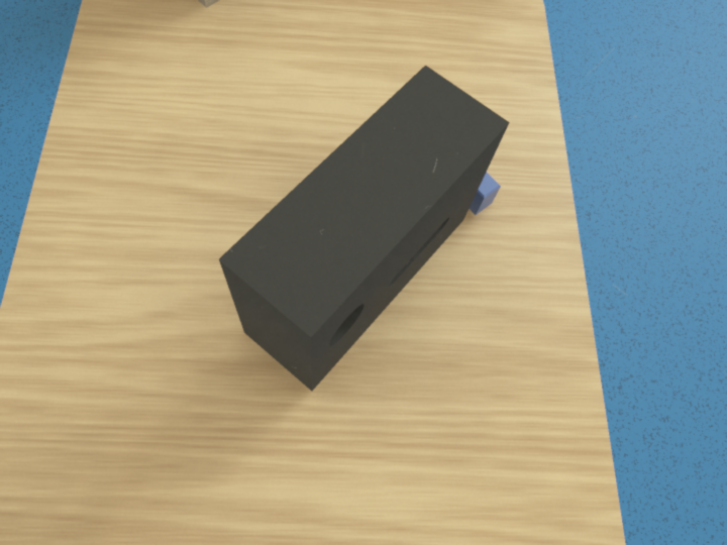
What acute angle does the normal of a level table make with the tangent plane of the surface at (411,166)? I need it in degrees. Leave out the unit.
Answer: 90
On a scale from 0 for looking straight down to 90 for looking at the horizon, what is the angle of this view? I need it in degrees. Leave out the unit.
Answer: 24
